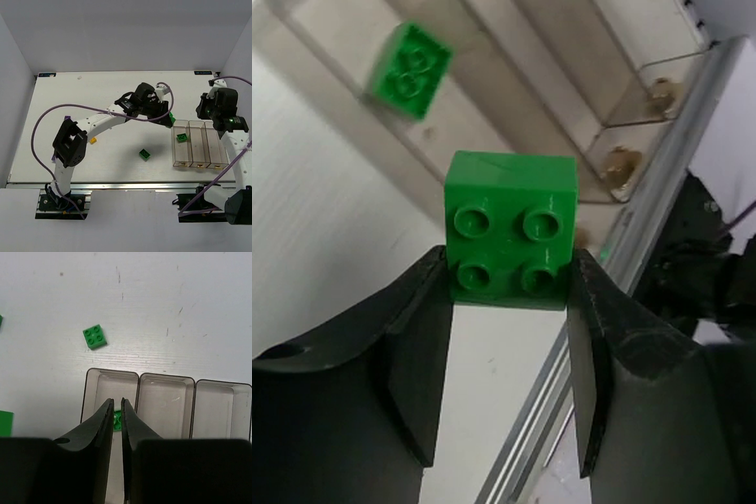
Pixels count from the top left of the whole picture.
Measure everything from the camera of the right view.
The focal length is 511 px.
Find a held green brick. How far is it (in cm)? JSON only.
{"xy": [514, 226], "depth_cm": 12.8}
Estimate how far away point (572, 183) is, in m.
0.129
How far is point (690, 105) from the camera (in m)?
0.524
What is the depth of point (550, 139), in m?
0.382
